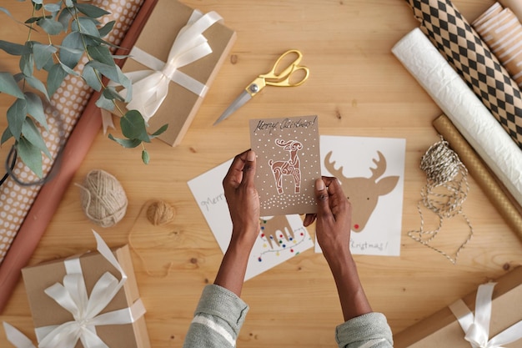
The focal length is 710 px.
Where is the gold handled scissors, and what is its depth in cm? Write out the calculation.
Position in the image: (272, 80)
Edges: (213, 123), (302, 58)
Size in the image = √((302 - 213)² + (123 - 58)²) = 110 px
True size ≈ 20.0 cm
Depth = focal length × true size / size in the image = 710 × 20.0 / 110 = 129.1 cm
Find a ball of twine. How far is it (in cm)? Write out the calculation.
Position in the image: (102, 199)
Edges: (92, 170), (112, 225)
Size in the image = √((112 - 92)² + (225 - 170)²) = 59 px
True size ≈ 10.4 cm
Depth = focal length × true size / size in the image = 710 × 10.4 / 59 = 125.2 cm
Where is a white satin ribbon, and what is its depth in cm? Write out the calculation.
Position in the image: (168, 70)
Edges: (131, 109), (217, 13)
Size in the image = √((217 - 131)² + (109 - 13)²) = 129 px
True size ≈ 22.6 cm
Depth = focal length × true size / size in the image = 710 × 22.6 / 129 = 124.4 cm
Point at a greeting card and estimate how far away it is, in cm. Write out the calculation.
Position in the image: (271, 231)
Edges: (188, 183), (293, 256)
Size in the image = √((293 - 188)² + (256 - 183)²) = 128 px
True size ≈ 23.4 cm
Depth = focal length × true size / size in the image = 710 × 23.4 / 128 = 129.8 cm
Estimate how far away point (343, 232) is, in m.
1.090
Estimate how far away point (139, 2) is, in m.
1.288
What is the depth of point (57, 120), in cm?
126.0
